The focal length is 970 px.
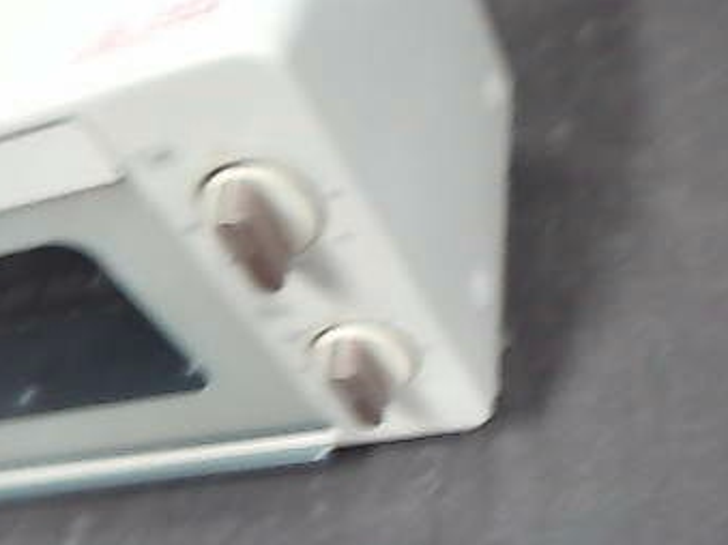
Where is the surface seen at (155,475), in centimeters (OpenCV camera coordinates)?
(-9.1, 8.9, 42.0)

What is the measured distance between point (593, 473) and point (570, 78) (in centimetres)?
24.4

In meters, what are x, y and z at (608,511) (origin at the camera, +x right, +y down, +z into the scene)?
(0.089, 0.087, 0.345)

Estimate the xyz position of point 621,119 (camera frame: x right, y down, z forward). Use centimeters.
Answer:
(12.8, -7.6, 48.7)

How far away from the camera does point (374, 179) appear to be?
0.285 meters

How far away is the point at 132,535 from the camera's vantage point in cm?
43.0

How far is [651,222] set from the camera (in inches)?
17.04

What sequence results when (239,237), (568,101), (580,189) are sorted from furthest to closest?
(568,101) → (580,189) → (239,237)

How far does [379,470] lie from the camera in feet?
1.309

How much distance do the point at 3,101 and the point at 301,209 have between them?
89 millimetres

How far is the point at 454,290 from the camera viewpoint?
33.6cm

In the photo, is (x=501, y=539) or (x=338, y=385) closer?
(x=338, y=385)

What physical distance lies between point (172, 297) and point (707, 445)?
0.651ft

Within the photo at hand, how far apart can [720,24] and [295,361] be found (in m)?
0.305

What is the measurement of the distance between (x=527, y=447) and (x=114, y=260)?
0.174 metres

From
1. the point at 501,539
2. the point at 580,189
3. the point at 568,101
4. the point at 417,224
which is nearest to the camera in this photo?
the point at 417,224

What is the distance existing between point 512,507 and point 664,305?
10.8cm

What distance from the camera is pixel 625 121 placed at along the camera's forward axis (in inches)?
19.06

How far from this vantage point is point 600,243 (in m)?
0.436

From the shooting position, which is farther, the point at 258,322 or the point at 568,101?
the point at 568,101

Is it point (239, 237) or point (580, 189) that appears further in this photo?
point (580, 189)

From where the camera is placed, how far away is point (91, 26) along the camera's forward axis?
11.41 inches

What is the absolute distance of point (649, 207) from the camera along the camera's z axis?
43.9cm
